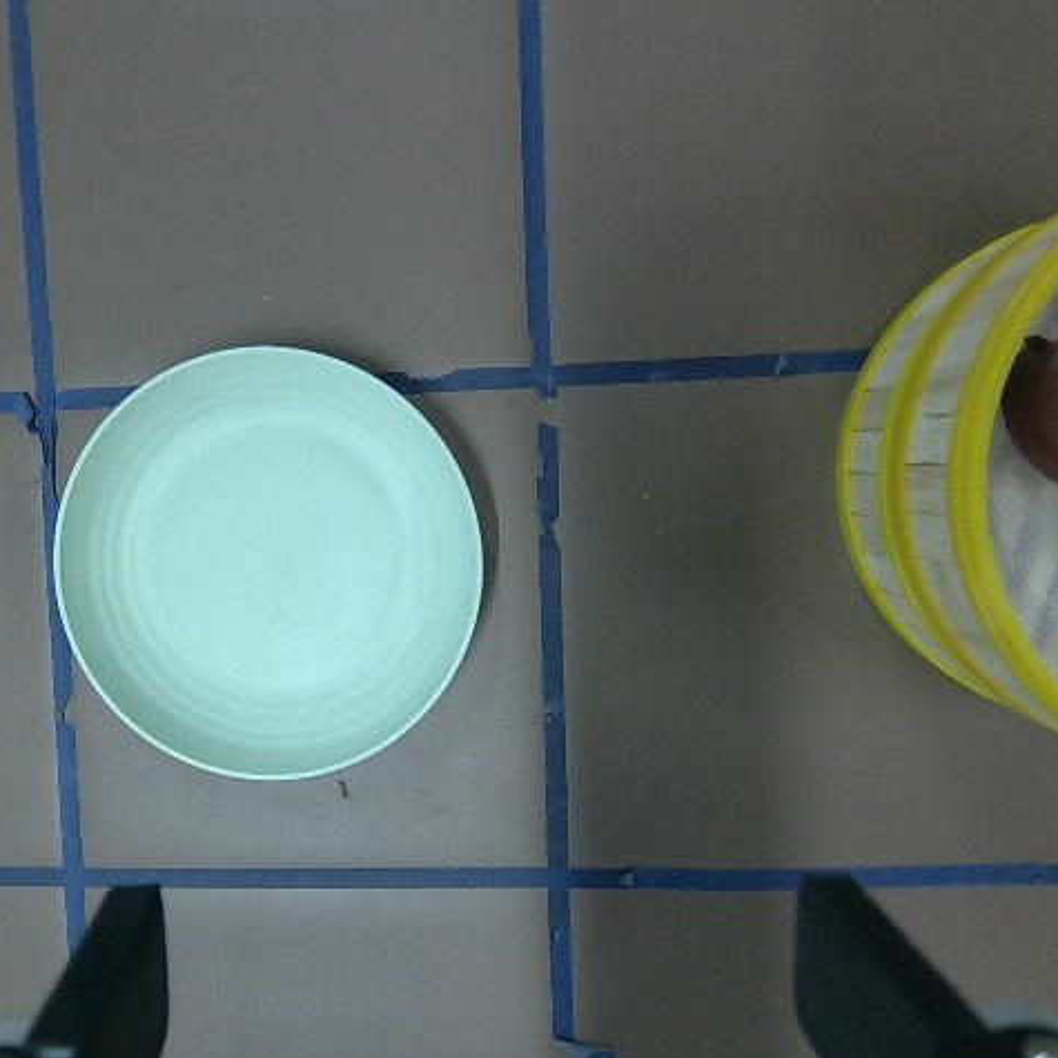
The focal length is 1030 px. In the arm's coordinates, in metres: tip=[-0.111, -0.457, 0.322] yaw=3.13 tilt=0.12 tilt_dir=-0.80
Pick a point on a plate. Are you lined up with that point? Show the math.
Plate: at (270, 535)
Going straight down, the gripper lands at: (487, 639)
Gap right in the picture ≈ -0.104 m
Gap up in the picture ≈ 0.051 m
Picture right, in the arm's axes = (cos(yaw), sin(yaw)) = (cos(3.13), sin(3.13)) = (-1.000, 0.012)
Picture up, in the arm's axes = (-sin(yaw), cos(yaw)) = (-0.012, -1.000)
Move = gap right × picture right + gap up × picture up = -0.104 × (-1.000, 0.012) + 0.051 × (-0.012, -1.000) = (0.103, -0.052) m
New position = tip + move = (-0.111, -0.457) + (0.103, -0.052) = (-0.008, -0.509) m
Distance to move = √(0.103² + (-0.052)²) = 0.115 m
Lined up (within 0.02 m)? 0.115 ≥ 0.02, so no
